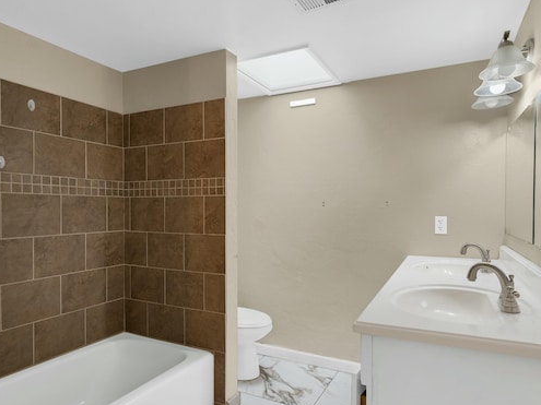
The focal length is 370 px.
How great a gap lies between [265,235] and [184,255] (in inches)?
37.0

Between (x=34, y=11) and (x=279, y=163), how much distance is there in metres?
1.91

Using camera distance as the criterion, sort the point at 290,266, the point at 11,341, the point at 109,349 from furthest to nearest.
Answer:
the point at 290,266 > the point at 109,349 > the point at 11,341

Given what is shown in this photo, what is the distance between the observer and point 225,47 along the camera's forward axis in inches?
92.0

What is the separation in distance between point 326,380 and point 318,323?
1.42 feet

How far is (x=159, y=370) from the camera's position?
236 centimetres

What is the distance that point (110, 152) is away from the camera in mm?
2648

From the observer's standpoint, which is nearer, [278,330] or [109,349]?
[109,349]

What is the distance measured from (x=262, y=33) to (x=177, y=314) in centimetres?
187

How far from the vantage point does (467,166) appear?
2.51m

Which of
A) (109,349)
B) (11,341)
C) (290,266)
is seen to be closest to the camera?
(11,341)

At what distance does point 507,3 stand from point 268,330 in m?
2.44

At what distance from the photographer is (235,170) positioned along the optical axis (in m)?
2.43

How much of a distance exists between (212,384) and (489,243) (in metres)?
2.04

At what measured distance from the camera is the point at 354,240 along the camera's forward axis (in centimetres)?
287

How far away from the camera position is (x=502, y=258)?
7.48 ft

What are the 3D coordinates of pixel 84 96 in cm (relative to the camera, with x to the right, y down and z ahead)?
(-124, -71, 248)

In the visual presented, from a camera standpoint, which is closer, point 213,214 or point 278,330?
point 213,214

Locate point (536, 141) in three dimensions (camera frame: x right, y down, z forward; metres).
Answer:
(1.17, -0.27, 1.63)

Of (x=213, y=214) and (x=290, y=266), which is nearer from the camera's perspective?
(x=213, y=214)

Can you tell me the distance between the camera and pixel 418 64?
259cm

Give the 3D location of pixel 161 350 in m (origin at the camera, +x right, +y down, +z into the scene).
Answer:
(-0.72, 0.98, 2.39)

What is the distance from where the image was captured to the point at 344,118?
292 centimetres
